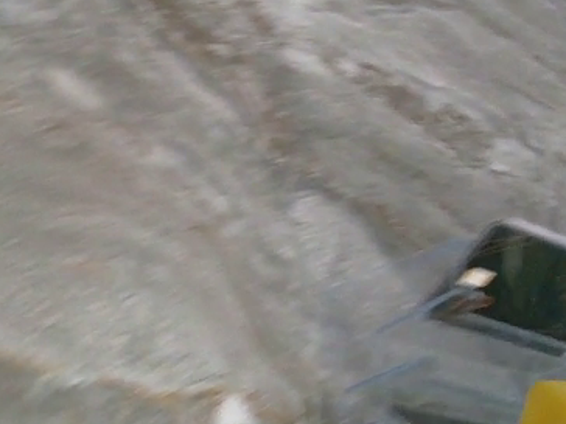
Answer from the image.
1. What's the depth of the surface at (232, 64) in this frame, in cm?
36.0 cm
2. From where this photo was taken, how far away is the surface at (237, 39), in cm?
36.8 cm
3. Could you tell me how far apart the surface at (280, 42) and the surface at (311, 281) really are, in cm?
15.4 cm
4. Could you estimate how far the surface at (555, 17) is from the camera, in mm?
568 mm
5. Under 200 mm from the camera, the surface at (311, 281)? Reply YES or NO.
NO
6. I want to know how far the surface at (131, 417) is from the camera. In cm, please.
26.5 cm
